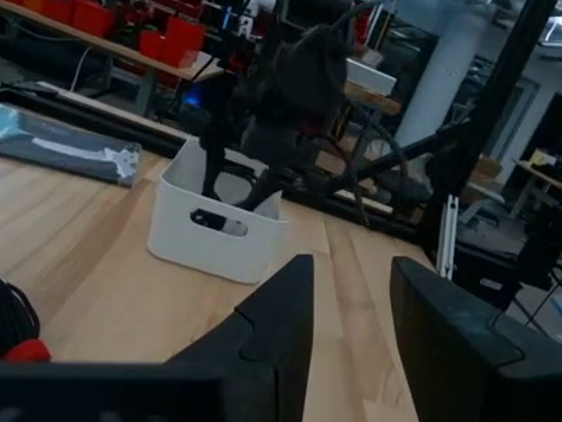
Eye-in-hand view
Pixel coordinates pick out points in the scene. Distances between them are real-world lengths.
What's the as-the-crow-flies distance from pixel 56,205 to pixel 515,180? A rough figure will do. 450 cm or so.
Give the depth of pixel 107,160 relative to the camera. A rough figure will do. Depth: 63 cm.
Could you work out the distance between pixel 502,70 and pixel 306,39? A rough figure will do. ~46 cm
Can you tell me which is farther away, pixel 56,205 or pixel 306,39? Pixel 56,205 is the more distant one.
Would you say pixel 515,180 sits under 300 cm away from the camera? No.
From where this photo was taken, how far away is pixel 315,36? A rough figure will do. It's roughly 39 cm from the lens.
How far off is pixel 310,376 from whoever took this picture? A rough figure will do. It's about 39 cm away.
